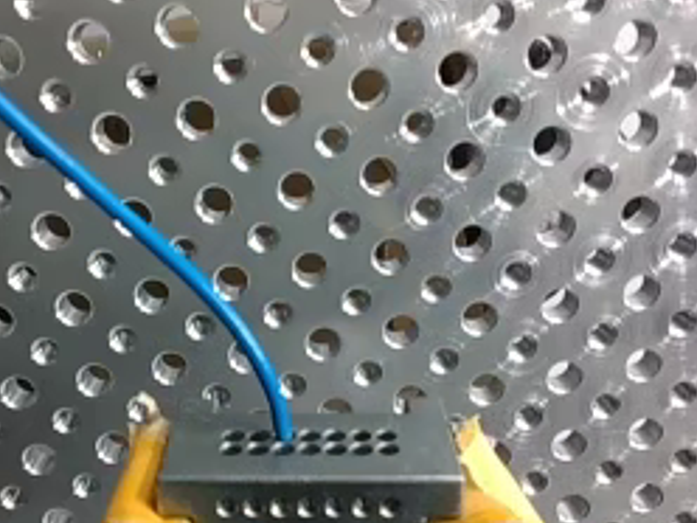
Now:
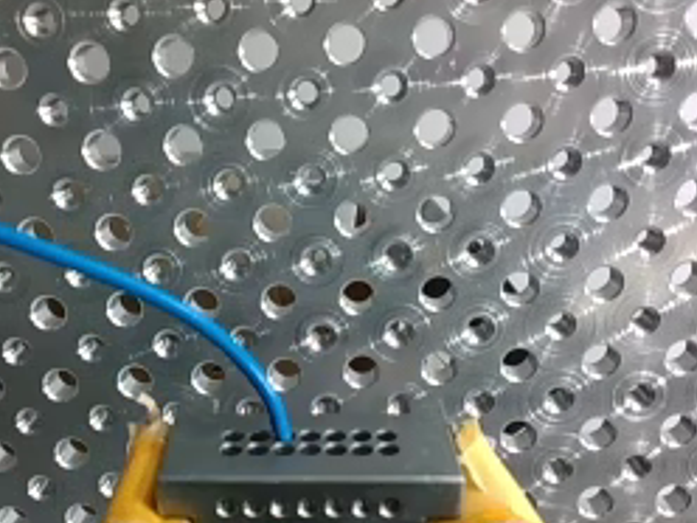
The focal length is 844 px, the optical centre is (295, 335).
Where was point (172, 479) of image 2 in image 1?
moved
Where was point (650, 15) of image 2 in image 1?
out of view
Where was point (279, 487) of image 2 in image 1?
moved
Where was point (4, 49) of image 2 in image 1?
out of view
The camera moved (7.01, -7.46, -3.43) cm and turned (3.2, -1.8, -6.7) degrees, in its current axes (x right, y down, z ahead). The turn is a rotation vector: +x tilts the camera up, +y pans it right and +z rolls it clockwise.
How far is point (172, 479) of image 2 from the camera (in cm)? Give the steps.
Same point in image 1: it moved, so can't triangulate
Depth ≈ 12.2 cm
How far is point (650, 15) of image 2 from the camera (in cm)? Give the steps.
Same point in image 1: out of view, so can't triangulate
Depth ≈ 19.0 cm
